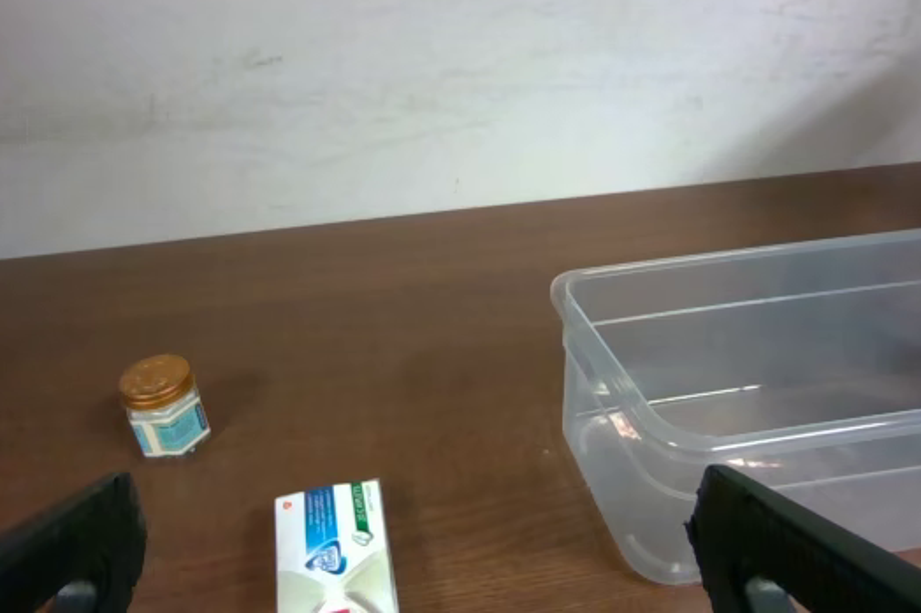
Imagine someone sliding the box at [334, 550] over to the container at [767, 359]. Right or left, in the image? right
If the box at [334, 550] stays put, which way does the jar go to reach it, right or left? right
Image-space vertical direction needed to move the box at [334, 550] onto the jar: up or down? up
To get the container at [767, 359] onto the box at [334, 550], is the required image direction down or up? down
